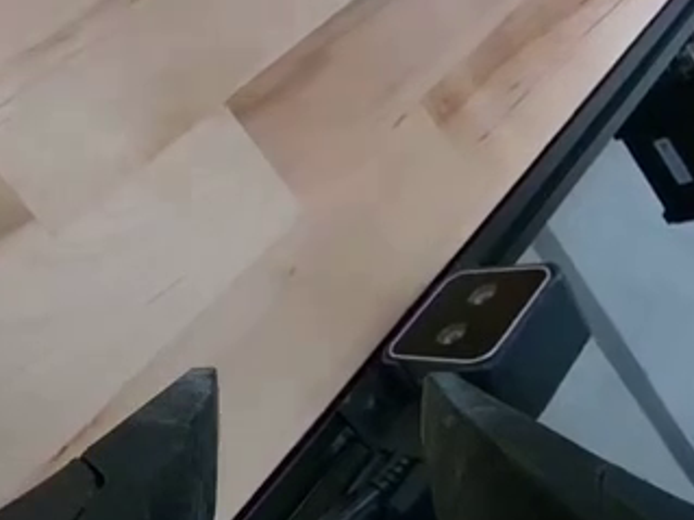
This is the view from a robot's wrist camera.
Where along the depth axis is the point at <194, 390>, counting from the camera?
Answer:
3.8 inches
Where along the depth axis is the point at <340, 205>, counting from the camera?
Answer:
9.5 inches
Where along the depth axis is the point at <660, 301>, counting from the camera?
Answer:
69.1 inches
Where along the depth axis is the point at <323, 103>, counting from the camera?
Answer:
9.6 inches
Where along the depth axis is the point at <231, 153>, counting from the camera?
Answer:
8.7 inches
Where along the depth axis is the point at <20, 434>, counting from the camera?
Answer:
6.8 inches
